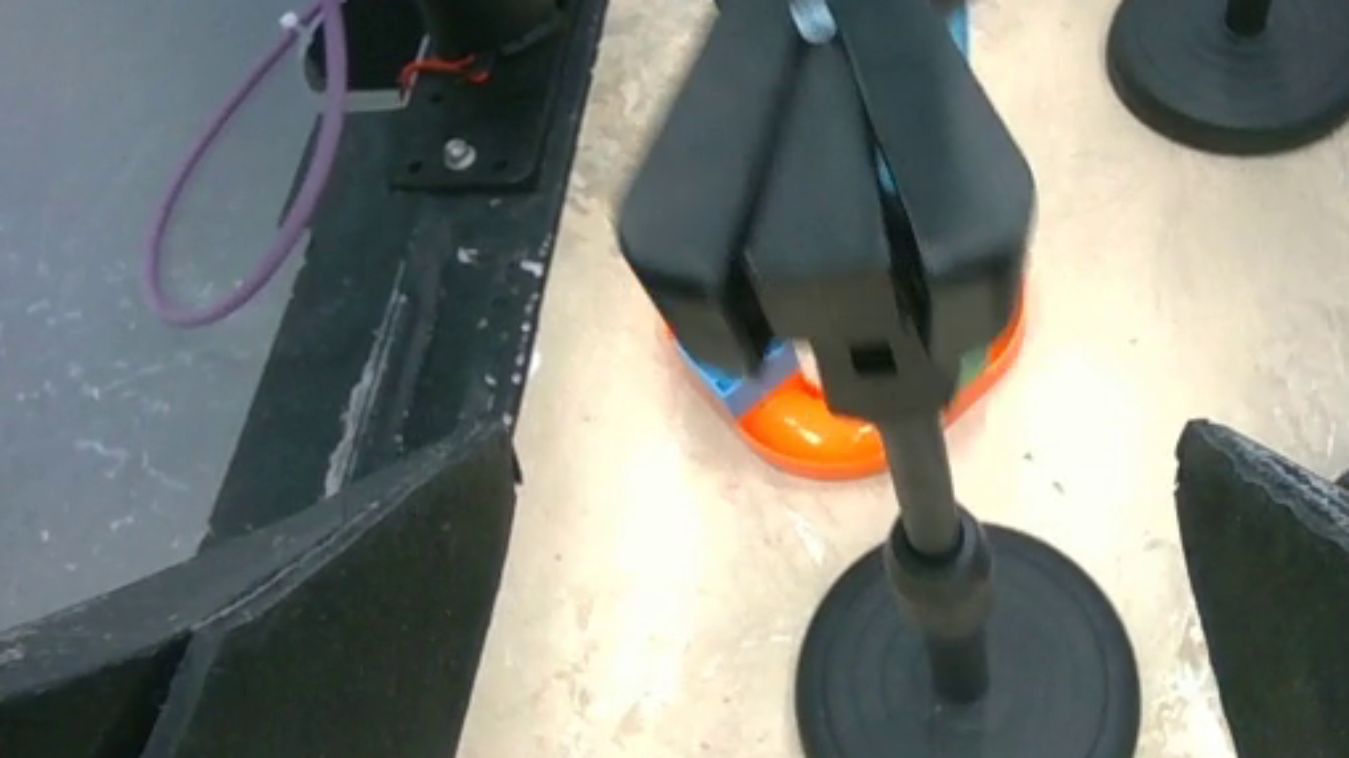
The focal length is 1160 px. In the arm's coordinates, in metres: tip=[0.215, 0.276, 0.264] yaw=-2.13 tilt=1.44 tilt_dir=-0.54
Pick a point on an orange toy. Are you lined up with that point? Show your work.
Orange toy: pixel (822, 446)
Going straight down, the gripper lands at: (833, 513)
Offset right in the picture ~ -0.033 m
Offset up in the picture ~ 0.134 m
Picture right, in the arm's axes = (cos(yaw), sin(yaw)) = (cos(-2.13), sin(-2.13)) = (-0.531, -0.848)
Picture up, in the arm's axes = (-sin(yaw), cos(yaw)) = (0.848, -0.531)
Move = offset right * picture right + offset up * picture up = -0.033 * (-0.531, -0.848) + 0.134 * (0.848, -0.531) = (0.131, -0.043) m
New position = tip + move = (0.215, 0.276) + (0.131, -0.043) = (0.346, 0.233) m
Length of the move = sqrt(0.131**2 + (-0.043)**2) = 0.138 m
Lined up (within 0.02 m)? 0.138 >= 0.02, so no
